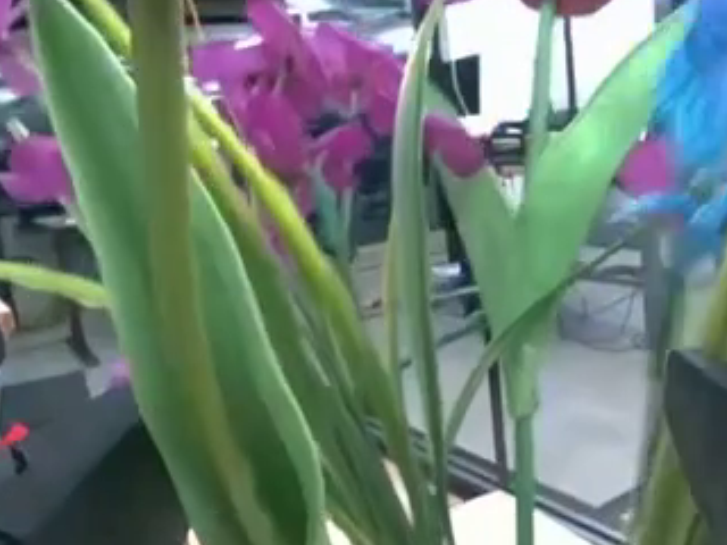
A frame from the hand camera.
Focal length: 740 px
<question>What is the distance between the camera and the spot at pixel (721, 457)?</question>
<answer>9.0 cm</answer>
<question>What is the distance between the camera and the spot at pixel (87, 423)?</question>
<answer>8.2 cm</answer>
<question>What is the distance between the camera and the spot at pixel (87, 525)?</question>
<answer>7.1 cm</answer>
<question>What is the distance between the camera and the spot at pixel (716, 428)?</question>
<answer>9.0 cm</answer>
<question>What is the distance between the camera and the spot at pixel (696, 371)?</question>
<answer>9.6 cm</answer>
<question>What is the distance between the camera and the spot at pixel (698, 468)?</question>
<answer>9.6 cm</answer>
